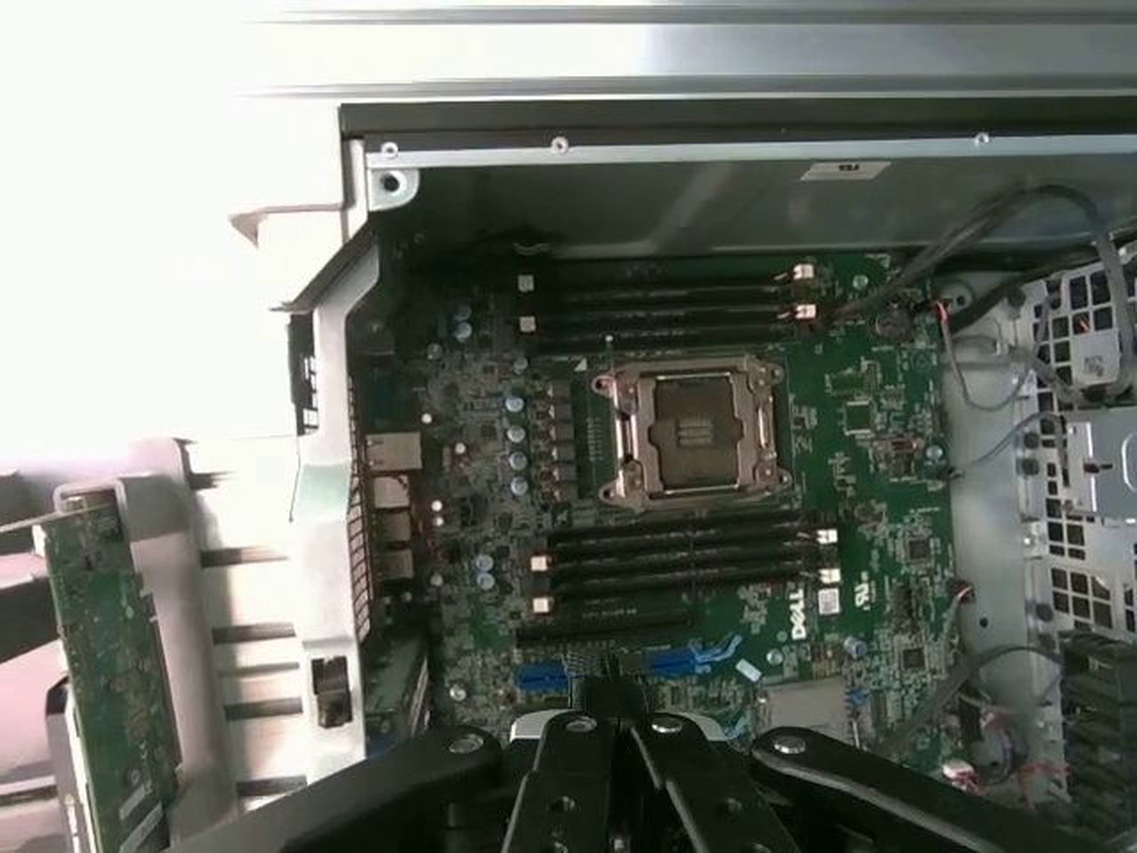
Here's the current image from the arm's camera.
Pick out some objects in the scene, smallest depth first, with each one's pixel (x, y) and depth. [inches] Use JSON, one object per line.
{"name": "green circuit board card", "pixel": [109, 635], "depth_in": 11.5}
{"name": "green computer motherboard", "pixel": [681, 466], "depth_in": 14.2}

